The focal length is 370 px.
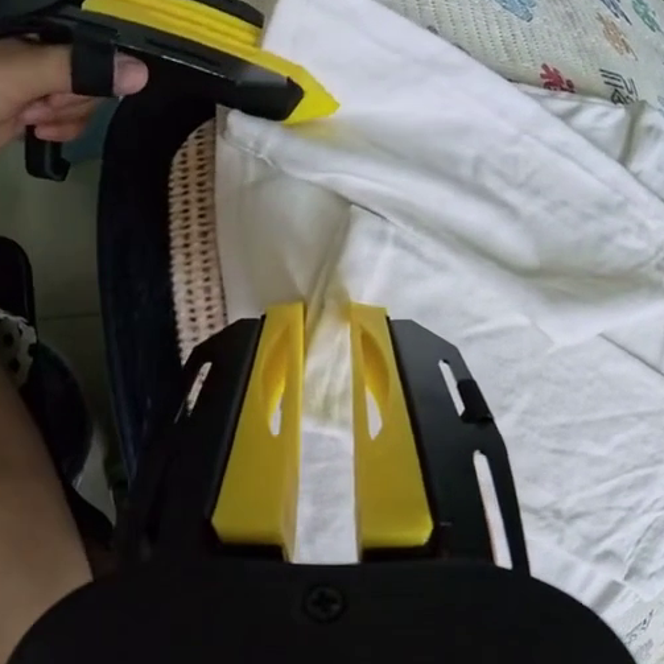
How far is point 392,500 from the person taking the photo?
0.067 meters

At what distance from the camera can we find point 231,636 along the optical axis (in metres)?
0.042

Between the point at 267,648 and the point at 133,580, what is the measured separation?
0.024 m

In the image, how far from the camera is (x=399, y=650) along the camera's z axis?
0.133ft

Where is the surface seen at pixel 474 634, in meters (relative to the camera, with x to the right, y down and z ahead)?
(0.021, 0.044, 0.042)

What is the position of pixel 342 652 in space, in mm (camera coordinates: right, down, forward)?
(2, 44, 40)

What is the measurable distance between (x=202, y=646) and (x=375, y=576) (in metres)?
0.028

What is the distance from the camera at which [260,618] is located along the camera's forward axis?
44 mm

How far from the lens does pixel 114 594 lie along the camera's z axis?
44 mm

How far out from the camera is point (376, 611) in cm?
4.5

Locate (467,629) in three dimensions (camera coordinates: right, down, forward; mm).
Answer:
(20, 43, 42)

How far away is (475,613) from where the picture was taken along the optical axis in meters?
0.044

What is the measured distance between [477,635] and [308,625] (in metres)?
0.025

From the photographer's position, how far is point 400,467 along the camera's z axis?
0.073 metres

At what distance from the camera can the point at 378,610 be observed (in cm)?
4.5
